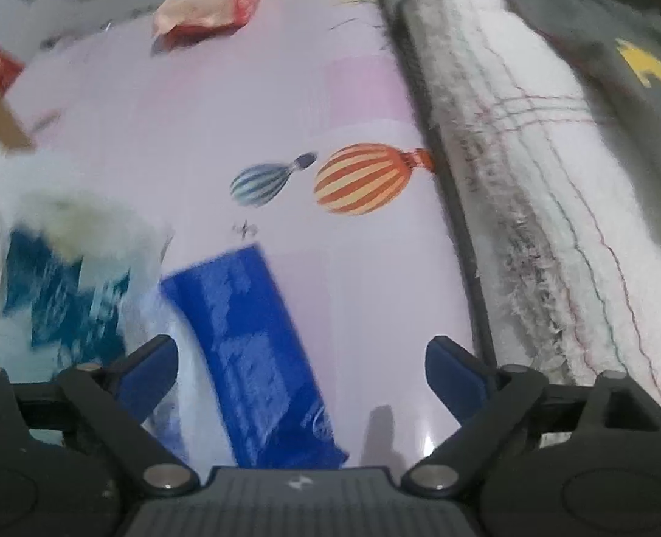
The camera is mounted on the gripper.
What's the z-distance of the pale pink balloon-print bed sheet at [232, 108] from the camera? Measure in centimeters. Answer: About 37.8 centimeters
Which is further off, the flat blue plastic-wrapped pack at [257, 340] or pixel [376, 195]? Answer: Pixel [376, 195]
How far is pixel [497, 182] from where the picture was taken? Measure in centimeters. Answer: About 24.5 centimeters
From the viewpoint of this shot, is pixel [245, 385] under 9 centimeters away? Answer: Nope
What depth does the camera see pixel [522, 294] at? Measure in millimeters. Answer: About 216 millimeters
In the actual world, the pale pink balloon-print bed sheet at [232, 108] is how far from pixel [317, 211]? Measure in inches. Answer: About 6.3 inches
